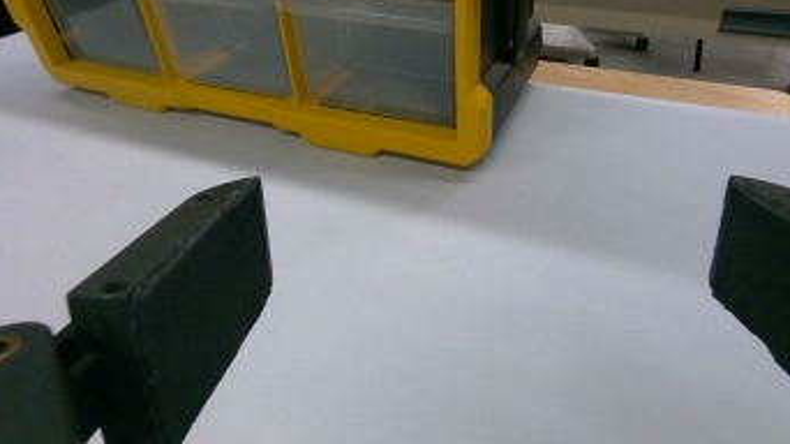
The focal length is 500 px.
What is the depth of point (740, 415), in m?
0.180
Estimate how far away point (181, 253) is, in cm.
6.9
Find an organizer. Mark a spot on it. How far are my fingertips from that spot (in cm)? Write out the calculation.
Where the fingertips would meet: at (486, 195), depth ≈ 11.2 cm
Organizer: at (312, 10), depth ≈ 28.9 cm
Forward = object depth - fingertip depth = 28.9 - 11.2 = 17.7 cm
Right of the fingertips ≈ -8.6 cm
Down from the fingertips ≈ -9.6 cm
Straight-line distance = √(forward² + right² + down²) = √(17.7² + (-8.6)² + (-9.6)²) = 21.9 cm
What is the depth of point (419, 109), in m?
0.313
